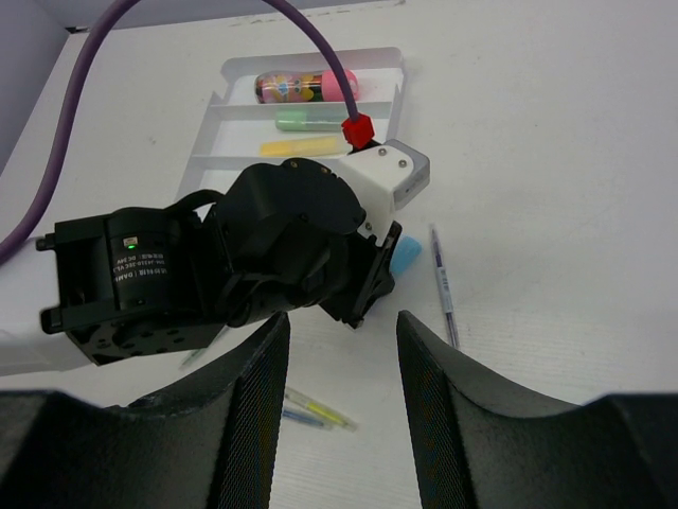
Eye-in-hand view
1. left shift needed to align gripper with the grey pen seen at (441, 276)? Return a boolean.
False
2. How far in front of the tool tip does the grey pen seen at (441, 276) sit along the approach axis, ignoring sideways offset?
Approximately 18.3 centimeters.
